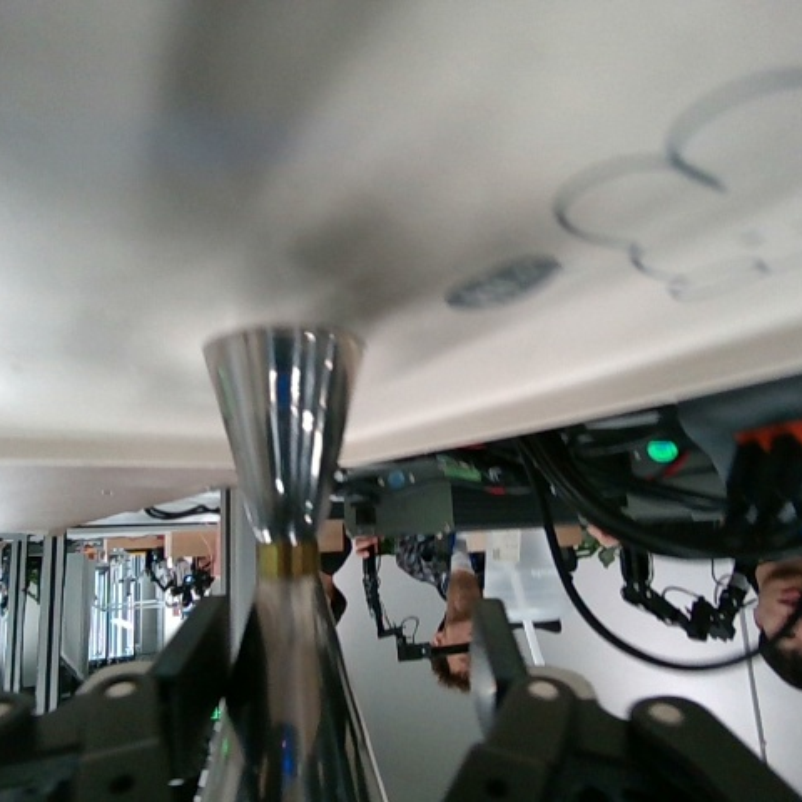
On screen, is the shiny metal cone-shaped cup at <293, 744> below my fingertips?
Yes.
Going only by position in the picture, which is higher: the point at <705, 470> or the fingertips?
The point at <705, 470> is higher in the picture.
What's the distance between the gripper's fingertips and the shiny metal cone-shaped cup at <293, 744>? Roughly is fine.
Straight-line range from the fingertips to the shiny metal cone-shaped cup at <293, 744>: 39mm.
